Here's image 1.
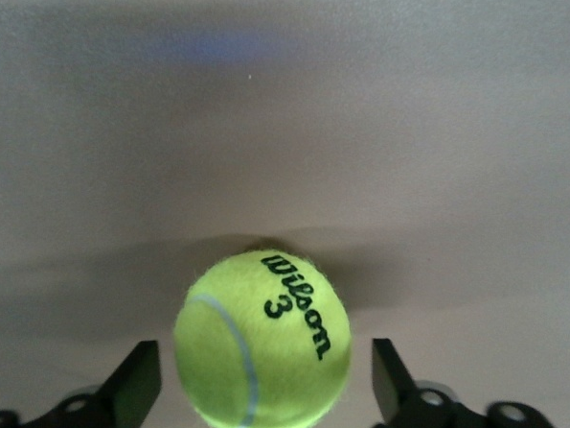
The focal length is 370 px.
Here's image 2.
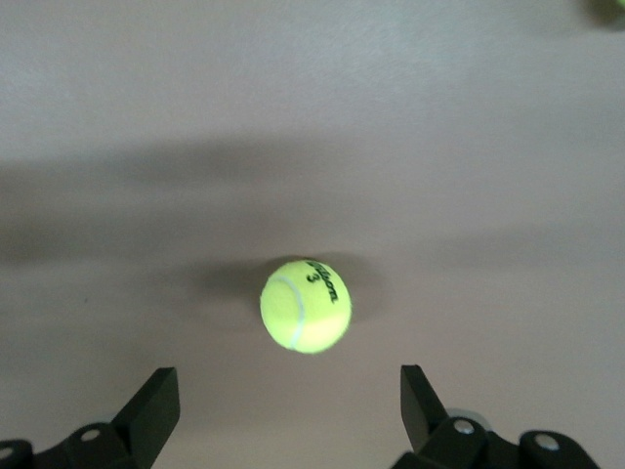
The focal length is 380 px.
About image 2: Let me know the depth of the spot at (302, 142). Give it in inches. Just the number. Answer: 11.0
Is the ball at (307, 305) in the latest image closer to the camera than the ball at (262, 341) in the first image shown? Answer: nope
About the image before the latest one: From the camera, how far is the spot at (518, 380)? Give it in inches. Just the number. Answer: 8.7
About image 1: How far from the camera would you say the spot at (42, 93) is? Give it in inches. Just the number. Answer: 5.1
